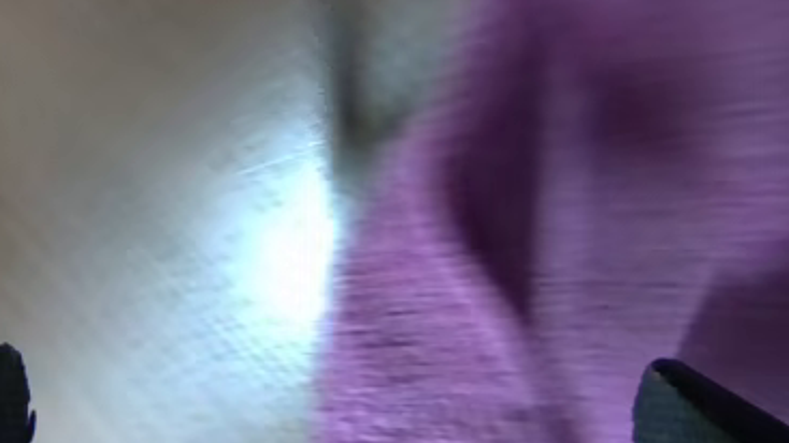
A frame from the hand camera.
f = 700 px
Prompt: sideways + vertical offset from gripper axis to the fuzzy purple fabric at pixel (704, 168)
(in cm) Round it. Answer in a sentence.
Response: For the TCP to aim directly at the fuzzy purple fabric, the required in-plane correction is 5 centimetres right and 3 centimetres up.

Prompt: Going 3 centimetres along the direction the fingers point: short of the fuzzy purple fabric still?
Response: nope

